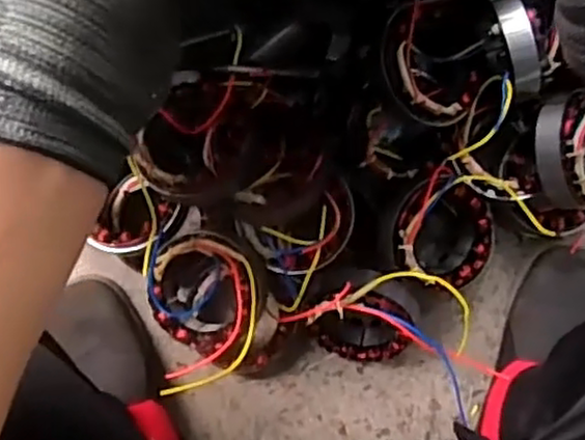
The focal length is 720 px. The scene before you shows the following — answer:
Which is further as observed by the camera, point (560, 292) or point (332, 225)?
point (560, 292)

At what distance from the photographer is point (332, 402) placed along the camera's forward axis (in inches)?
31.11

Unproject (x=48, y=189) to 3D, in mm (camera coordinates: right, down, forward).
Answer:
(-83, -10, 246)

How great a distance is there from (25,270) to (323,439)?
0.591 metres

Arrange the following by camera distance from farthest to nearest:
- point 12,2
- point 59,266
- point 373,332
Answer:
point 373,332 > point 59,266 > point 12,2

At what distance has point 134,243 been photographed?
696 mm

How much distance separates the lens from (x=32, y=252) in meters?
0.254

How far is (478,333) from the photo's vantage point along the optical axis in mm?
821

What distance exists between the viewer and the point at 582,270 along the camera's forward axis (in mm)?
781

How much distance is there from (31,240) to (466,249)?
1.837ft

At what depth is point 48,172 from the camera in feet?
0.799

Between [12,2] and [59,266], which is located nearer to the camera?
[12,2]

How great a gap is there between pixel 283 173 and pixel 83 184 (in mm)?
456

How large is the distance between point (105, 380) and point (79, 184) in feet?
1.646

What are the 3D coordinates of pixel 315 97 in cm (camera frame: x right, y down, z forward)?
(2.6, -13.5, 79.1)

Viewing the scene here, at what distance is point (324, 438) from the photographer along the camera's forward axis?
789 mm

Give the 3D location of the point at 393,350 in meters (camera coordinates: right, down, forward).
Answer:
(0.104, 0.134, 0.743)

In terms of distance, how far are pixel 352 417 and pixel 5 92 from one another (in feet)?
2.098

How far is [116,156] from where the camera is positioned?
0.861ft

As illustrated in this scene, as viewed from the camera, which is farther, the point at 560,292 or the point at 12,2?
the point at 560,292

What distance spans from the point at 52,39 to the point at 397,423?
0.664 metres

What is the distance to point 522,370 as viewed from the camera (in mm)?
722

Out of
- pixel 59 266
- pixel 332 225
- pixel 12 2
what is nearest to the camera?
pixel 12 2
